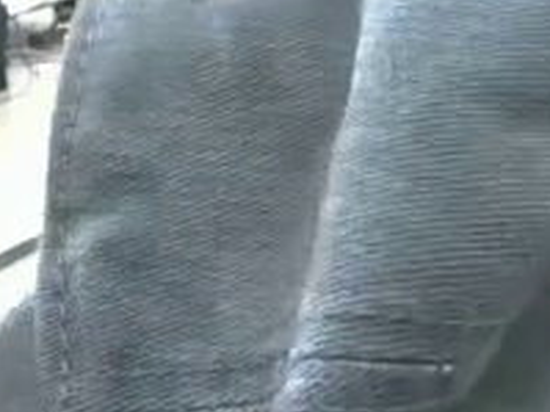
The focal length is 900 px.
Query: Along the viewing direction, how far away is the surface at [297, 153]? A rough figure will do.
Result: 12 centimetres.
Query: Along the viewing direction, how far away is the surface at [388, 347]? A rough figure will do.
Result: 10 centimetres.
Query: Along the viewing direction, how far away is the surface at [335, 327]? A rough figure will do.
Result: 10 centimetres.
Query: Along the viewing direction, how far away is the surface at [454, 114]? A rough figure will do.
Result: 11 centimetres.
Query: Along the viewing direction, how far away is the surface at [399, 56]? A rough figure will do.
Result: 12 centimetres.
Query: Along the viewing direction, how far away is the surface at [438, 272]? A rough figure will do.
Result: 11 centimetres.
